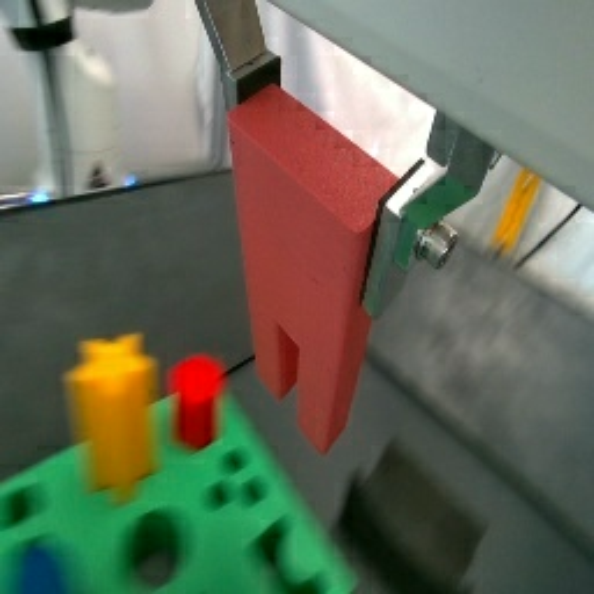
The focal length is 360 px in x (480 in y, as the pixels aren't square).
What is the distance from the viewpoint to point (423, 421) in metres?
0.52

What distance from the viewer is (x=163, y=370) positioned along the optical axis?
448mm

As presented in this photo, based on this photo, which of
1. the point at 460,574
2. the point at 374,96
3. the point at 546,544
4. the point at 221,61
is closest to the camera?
the point at 221,61

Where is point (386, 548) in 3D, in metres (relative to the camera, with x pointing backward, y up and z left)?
(-0.347, -0.180, -0.093)

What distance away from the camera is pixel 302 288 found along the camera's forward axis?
0.470 feet

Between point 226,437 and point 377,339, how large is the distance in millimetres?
301

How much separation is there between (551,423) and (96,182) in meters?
0.70

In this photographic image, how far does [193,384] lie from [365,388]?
11.27 inches

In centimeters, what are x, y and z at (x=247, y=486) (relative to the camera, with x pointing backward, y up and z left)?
(-35.4, -13.7, 4.2)

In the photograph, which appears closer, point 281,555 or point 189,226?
point 281,555

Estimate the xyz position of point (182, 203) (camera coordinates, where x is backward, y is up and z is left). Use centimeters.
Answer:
(-49.2, 9.8, 14.6)

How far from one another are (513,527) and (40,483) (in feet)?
1.67

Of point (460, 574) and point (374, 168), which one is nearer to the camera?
point (374, 168)

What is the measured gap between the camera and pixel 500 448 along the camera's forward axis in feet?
1.60

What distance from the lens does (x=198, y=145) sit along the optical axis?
1.09 metres

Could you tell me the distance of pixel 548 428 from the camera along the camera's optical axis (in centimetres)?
47.6

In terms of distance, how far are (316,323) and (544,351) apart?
1.629 feet

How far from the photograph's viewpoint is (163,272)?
463 millimetres

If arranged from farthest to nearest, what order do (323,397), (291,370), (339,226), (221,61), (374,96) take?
(374,96)
(291,370)
(323,397)
(221,61)
(339,226)

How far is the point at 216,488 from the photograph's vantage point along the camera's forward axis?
34.8 centimetres

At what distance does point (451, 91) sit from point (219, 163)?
107.9cm

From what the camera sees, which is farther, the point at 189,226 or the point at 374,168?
the point at 189,226

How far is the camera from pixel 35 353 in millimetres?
366
